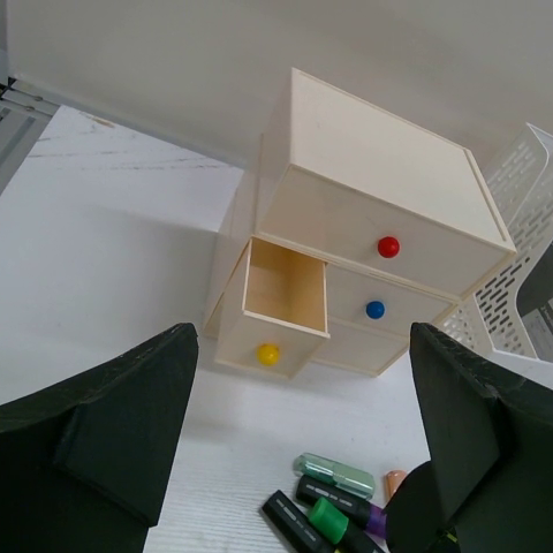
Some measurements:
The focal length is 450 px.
> Scanning the picture right to left like Arabic text, which would you reach first, the yellow knob at pixel (266, 350) or the blue knob at pixel (375, 310)?
The blue knob.
> For a vector drawn from the yellow knob at pixel (266, 350) to the red knob at pixel (387, 244) in image coordinates, does its horizontal component point left or right?
Right.
> With pixel x growing to the right, is the gripper's x-coordinate larger or smaller than the red knob at pixel (387, 244)'s in the camera image?
Smaller.
> If a hook dragged the blue knob at pixel (375, 310) horizontally until it reached the nearer side edge of the picture, would it move right or left?
Right.
